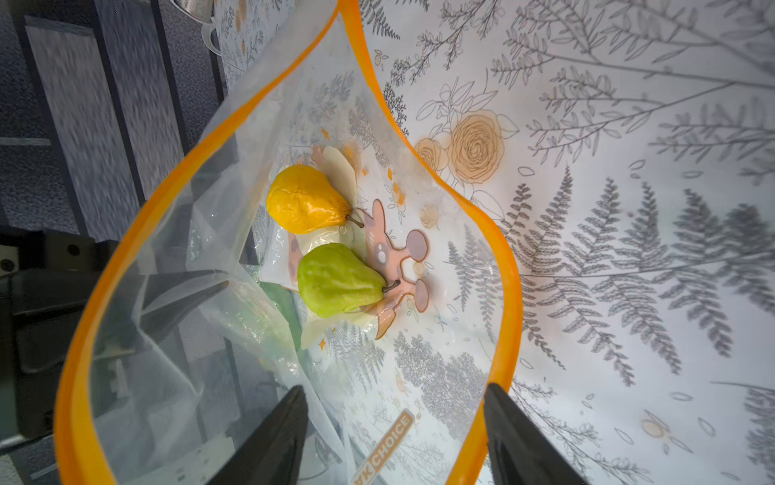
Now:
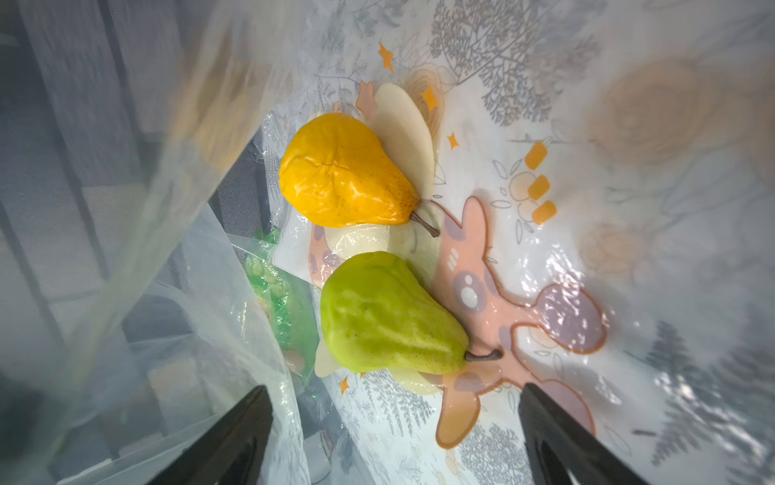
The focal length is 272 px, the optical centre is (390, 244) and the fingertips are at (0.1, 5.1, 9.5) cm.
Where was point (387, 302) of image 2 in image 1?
[335, 266]
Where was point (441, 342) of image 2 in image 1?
[368, 283]
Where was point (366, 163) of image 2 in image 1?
[317, 189]
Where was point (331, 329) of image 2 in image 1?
[304, 285]
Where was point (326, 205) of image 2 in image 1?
[296, 216]
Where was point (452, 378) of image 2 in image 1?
[381, 307]
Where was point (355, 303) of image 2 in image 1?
[316, 267]
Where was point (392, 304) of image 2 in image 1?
[338, 266]
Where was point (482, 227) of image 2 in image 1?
[382, 217]
